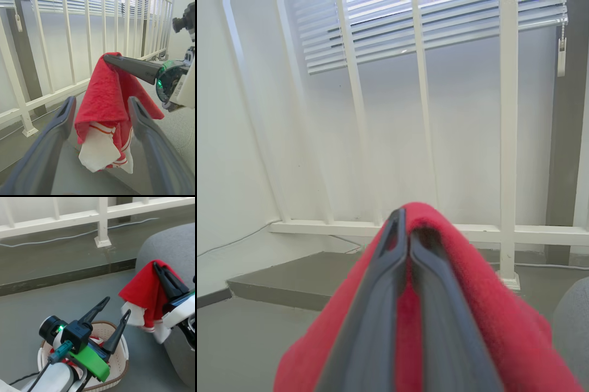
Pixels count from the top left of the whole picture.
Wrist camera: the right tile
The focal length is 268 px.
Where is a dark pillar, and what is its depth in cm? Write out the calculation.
Position in the image: (566, 163)
Edges: (553, 111), (583, 113)
Apparent size = sqrt((583 - 553)^2 + (113 - 111)^2) = 30 px
Physical size: about 8.3 cm
Depth = focal length * physical size / apparent size = 268 * 8.3 / 30 = 74.1 cm
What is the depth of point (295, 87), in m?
0.853
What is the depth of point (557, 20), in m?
0.668
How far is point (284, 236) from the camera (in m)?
1.071
